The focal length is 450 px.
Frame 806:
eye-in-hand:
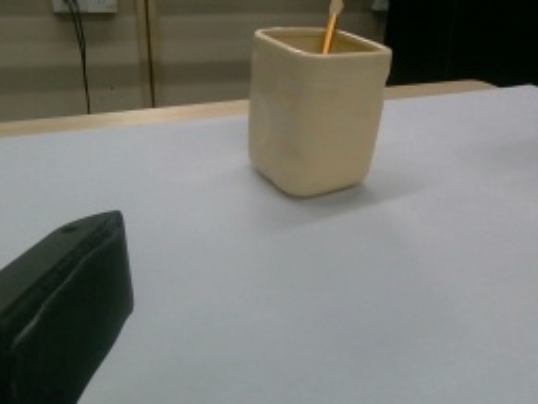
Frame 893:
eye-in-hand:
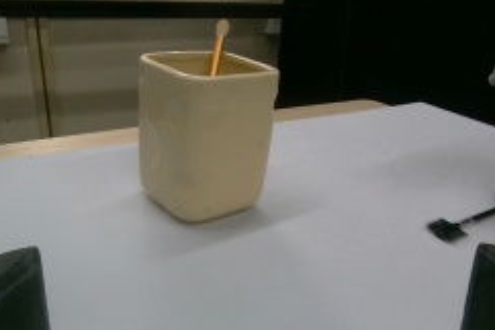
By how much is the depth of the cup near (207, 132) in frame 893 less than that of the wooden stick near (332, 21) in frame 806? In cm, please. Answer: 6.6 cm.
